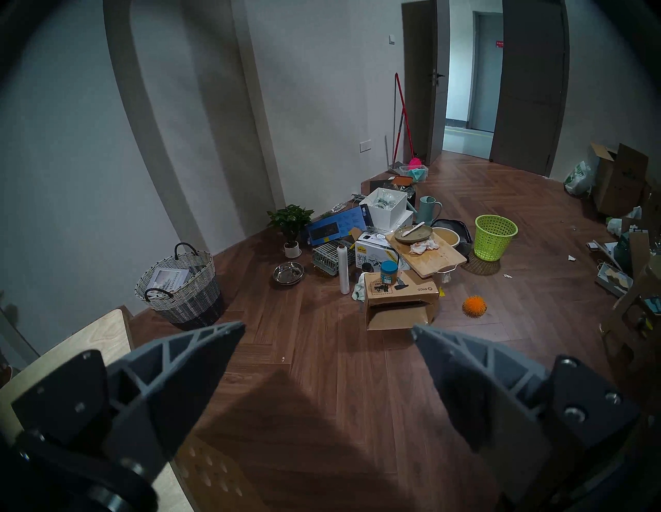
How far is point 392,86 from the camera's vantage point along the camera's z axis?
8.135ft

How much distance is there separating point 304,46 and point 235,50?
452 millimetres

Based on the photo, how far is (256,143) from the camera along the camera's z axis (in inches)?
70.20

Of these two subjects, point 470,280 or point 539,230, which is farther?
point 539,230

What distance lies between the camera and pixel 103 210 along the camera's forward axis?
45.68 inches

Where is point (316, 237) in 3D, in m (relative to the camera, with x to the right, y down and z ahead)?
(-0.070, -0.127, 1.765)

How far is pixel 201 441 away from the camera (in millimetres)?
645

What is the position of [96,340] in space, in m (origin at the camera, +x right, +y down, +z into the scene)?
(-0.418, 0.155, 0.383)

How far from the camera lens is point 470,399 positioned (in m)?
0.072

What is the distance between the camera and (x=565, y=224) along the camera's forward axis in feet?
5.769

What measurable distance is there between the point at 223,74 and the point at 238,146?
0.467 meters

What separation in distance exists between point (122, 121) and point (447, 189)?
101.94 inches

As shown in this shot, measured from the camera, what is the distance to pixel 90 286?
4.457 ft

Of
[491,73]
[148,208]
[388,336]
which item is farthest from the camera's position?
[491,73]

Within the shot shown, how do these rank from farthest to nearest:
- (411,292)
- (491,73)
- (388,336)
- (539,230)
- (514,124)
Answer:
(491,73) > (514,124) > (539,230) > (388,336) > (411,292)

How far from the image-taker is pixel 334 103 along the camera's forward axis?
6.160ft

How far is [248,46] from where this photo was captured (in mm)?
1339

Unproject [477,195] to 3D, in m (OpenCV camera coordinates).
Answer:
(1.418, -0.567, 2.254)

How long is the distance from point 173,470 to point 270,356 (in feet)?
3.227

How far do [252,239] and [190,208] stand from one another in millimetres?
530

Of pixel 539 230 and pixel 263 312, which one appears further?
pixel 539 230

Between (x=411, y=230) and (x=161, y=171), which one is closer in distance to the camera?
(x=411, y=230)

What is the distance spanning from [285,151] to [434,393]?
1695mm
